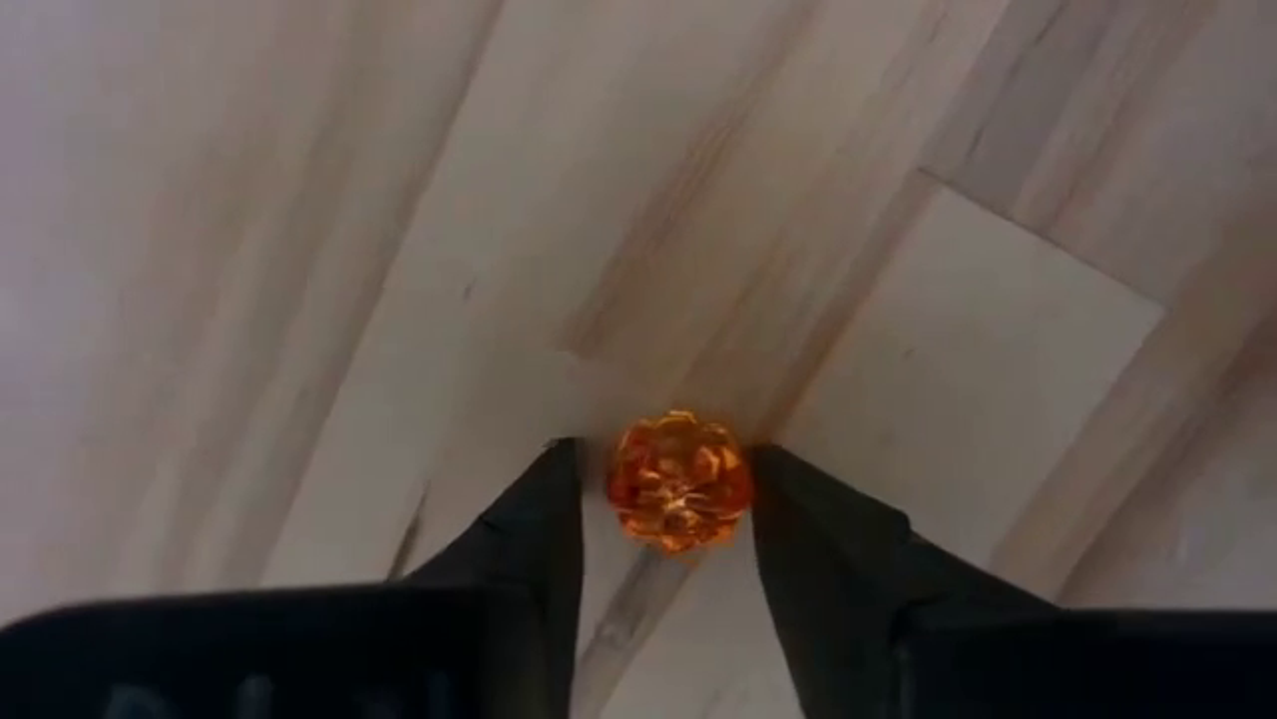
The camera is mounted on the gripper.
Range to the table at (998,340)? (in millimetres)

94 mm

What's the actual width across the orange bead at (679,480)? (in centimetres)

2.1 cm

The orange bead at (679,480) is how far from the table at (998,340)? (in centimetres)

5.1 cm

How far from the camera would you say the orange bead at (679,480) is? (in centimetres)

9.3 cm

